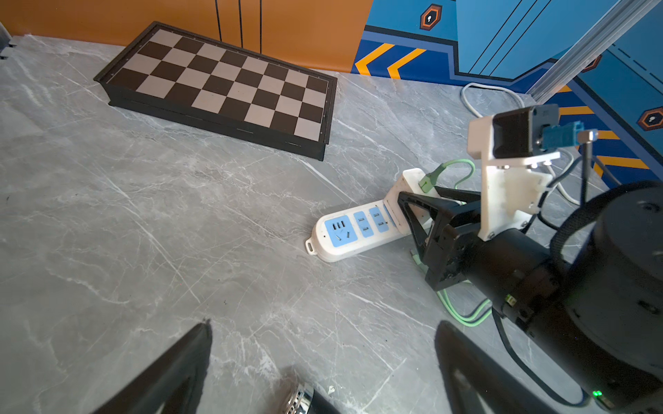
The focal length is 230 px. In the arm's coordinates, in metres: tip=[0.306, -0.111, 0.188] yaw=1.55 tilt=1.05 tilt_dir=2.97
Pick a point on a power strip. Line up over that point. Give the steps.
Power strip: at (357, 229)
Going straight down, the gripper lands at: (283, 350)
Offset right in the picture ≈ 0.078 m
Offset up in the picture ≈ 0.122 m
Picture right, in the arm's axes = (cos(yaw), sin(yaw)) = (cos(1.55), sin(1.55)) = (0.021, 1.000)
Picture up, in the arm's axes = (-sin(yaw), cos(yaw)) = (-1.000, 0.021)
Move = offset right · picture right + offset up · picture up = 0.078 · (0.021, 1.000) + 0.122 · (-1.000, 0.021) = (-0.120, 0.081) m
New position = tip + move = (0.306, -0.111) + (-0.120, 0.081) = (0.186, -0.030) m
Length of the move = √((-0.120)² + 0.081²) = 0.145 m
Lined up before moving (within 0.02 m)? 0.145 ≥ 0.02, so no
